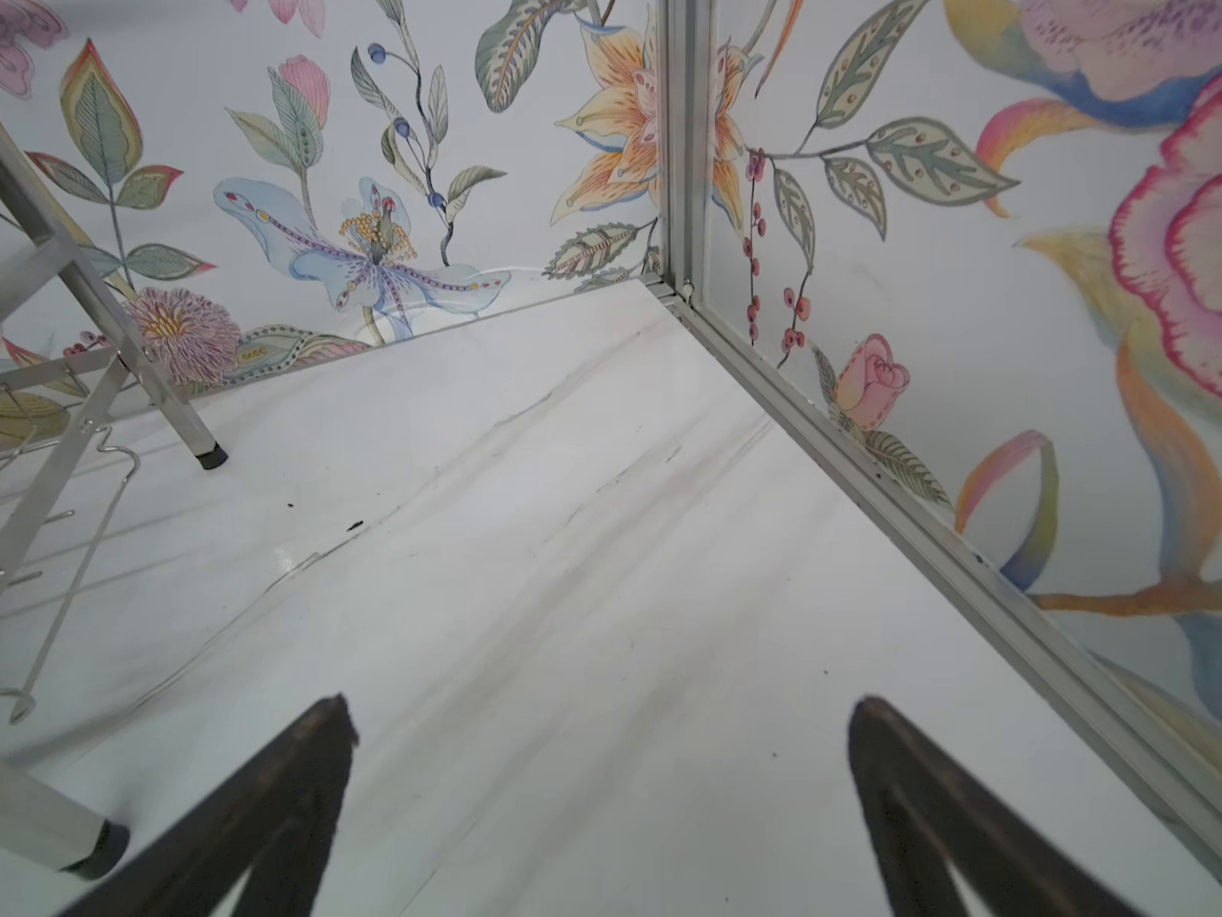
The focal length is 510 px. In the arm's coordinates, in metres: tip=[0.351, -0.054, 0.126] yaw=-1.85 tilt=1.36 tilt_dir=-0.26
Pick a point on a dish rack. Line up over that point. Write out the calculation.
Dish rack: pixel (24, 807)
Going straight down, the gripper lands at: (628, 897)
Error right in the image ≈ -0.190 m
Error up in the image ≈ 0.018 m
Image right, in the arm's axes = (cos(yaw), sin(yaw)) = (cos(-1.85), sin(-1.85)) = (-0.276, -0.961)
Image up, in the arm's axes = (-sin(yaw), cos(yaw)) = (0.961, -0.276)
Move = error right × image right + error up × image up = -0.190 × (-0.276, -0.961) + 0.018 × (0.961, -0.276) = (0.070, 0.178) m
New position = tip + move = (0.351, -0.054) + (0.070, 0.178) = (0.421, 0.124) m
Distance to move = √(0.070² + 0.178²) = 0.191 m
Lined up before the move (within 0.02 m)? 0.191 ≥ 0.02, so no
